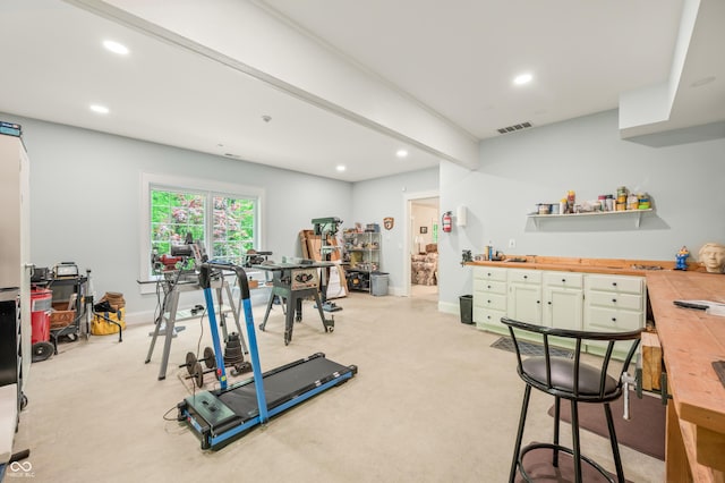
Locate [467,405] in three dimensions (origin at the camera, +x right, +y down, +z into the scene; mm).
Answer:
(846, 1321, 2439)

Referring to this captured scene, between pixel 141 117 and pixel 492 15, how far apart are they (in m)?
4.20

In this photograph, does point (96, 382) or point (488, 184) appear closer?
point (96, 382)

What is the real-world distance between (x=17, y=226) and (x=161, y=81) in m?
1.81

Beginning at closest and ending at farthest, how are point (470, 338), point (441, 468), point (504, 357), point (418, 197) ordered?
1. point (441, 468)
2. point (504, 357)
3. point (470, 338)
4. point (418, 197)

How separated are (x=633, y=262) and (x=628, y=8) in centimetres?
279

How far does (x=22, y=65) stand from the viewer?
2785mm

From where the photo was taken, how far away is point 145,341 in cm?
393

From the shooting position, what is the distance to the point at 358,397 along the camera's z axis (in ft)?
8.38

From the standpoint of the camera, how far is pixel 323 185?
24.8 ft

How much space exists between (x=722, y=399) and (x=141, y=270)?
19.7 ft

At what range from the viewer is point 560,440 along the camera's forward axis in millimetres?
2043

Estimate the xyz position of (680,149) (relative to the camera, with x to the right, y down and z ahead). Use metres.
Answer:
(3.58, -1.04, 3.40)

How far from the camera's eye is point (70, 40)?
245 cm

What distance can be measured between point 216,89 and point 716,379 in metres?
3.99

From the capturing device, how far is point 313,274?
14.1 feet

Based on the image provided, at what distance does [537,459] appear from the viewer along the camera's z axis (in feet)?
5.97

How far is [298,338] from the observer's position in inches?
160

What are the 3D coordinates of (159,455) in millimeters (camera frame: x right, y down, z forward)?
(-1280, 1344, 1902)

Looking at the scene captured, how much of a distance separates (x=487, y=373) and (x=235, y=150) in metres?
5.14

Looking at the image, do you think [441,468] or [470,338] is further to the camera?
[470,338]

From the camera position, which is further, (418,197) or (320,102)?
(418,197)

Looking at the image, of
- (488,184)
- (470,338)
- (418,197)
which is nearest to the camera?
(470,338)
